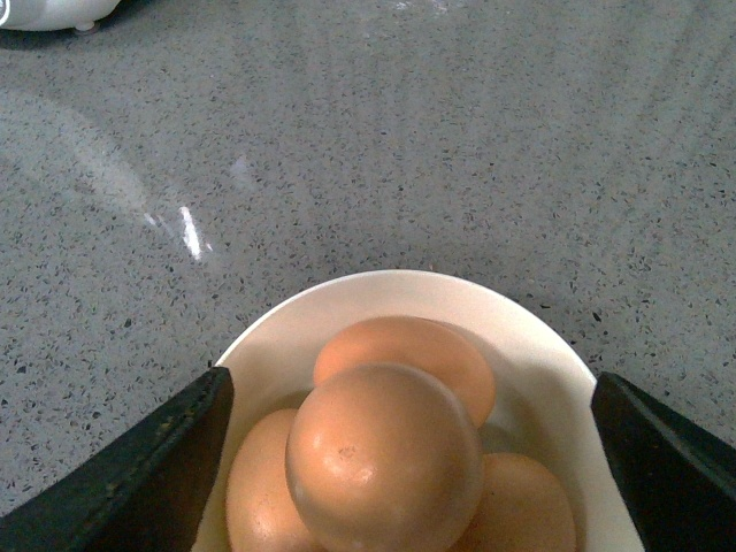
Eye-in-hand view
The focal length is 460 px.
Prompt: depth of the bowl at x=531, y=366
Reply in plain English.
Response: Measured from the camera, the bowl at x=531, y=366 is 13.4 centimeters away.

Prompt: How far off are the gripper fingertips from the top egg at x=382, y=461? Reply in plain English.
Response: The distance separating the top egg at x=382, y=461 from the fingertips is 2.1 centimeters.

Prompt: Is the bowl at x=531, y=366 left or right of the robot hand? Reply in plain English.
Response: The bowl at x=531, y=366 lies to the gripper's right.

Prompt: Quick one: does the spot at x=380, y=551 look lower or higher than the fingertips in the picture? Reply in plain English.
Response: The spot at x=380, y=551 is lower in the picture.

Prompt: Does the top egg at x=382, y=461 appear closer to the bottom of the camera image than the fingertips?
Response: Yes.

